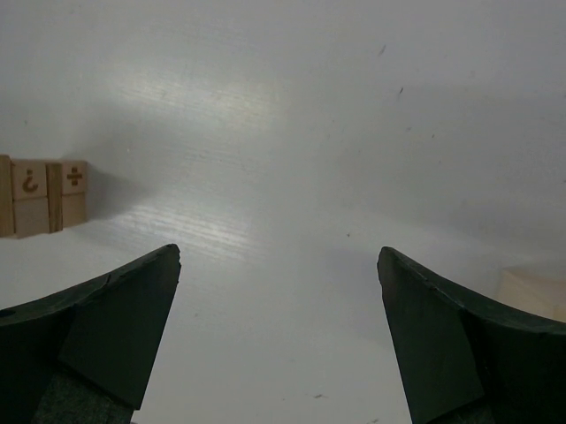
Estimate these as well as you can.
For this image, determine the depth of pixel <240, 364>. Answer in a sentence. Pixel <240, 364> has a depth from the camera of 32.8 centimeters.
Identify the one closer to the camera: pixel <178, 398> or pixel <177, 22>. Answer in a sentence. Checking pixel <178, 398> against pixel <177, 22>, the one with less depth is pixel <177, 22>.
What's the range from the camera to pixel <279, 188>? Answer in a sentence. The distance between the camera and pixel <279, 188> comes out to 30.0 centimeters.
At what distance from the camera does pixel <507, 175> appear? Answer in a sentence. Seen from the camera, pixel <507, 175> lies at a depth of 27.2 centimeters.
